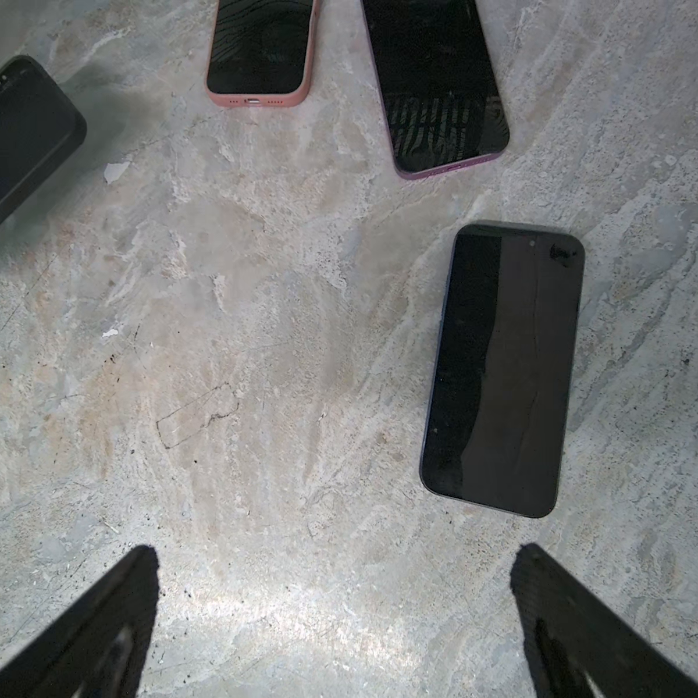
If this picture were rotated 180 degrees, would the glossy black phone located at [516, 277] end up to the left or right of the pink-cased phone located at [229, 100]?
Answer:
Left.
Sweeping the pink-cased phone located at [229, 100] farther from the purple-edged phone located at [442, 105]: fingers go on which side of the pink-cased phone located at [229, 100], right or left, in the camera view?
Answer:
Right.
